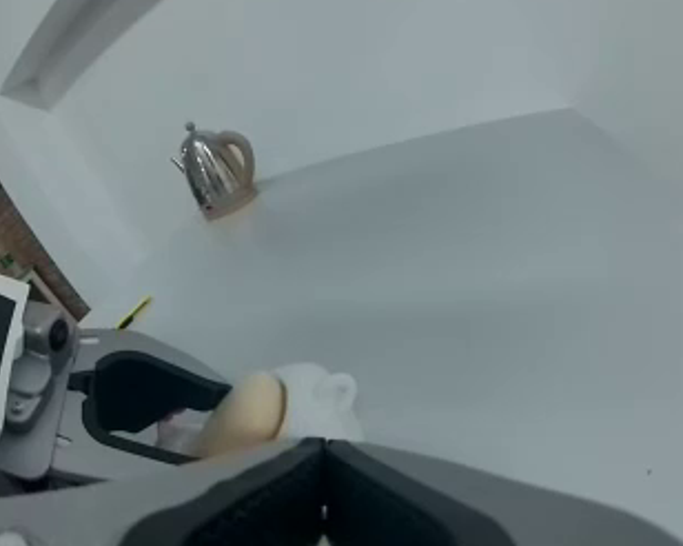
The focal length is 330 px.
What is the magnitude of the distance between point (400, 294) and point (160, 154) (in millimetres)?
1005

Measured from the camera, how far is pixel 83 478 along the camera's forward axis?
0.390ft

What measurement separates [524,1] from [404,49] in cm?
27.1

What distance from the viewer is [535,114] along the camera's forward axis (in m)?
0.650

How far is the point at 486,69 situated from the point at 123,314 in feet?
2.879

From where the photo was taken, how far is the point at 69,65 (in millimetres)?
829

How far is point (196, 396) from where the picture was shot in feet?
0.690

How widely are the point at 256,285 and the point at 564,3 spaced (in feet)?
2.610

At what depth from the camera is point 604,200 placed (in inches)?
13.49

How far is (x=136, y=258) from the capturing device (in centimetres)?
132.2

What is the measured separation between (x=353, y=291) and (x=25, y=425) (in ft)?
1.010

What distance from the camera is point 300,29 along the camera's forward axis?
0.669 meters

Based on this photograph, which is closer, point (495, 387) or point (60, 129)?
point (495, 387)

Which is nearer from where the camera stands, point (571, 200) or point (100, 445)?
point (100, 445)

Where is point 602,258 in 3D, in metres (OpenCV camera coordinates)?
(0.249, -0.014, 0.280)

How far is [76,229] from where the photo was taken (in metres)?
1.097

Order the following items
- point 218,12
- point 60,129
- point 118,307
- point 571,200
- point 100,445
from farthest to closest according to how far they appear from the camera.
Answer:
point 60,129
point 218,12
point 118,307
point 571,200
point 100,445

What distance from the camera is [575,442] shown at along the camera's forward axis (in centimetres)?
17.3

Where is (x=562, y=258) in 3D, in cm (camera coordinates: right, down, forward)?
(21.6, -1.4, 30.0)

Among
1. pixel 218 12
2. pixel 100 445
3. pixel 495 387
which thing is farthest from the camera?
pixel 218 12

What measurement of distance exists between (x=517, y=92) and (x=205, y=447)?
0.829 m

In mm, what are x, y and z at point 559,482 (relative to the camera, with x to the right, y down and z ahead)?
(128, 121, 159)
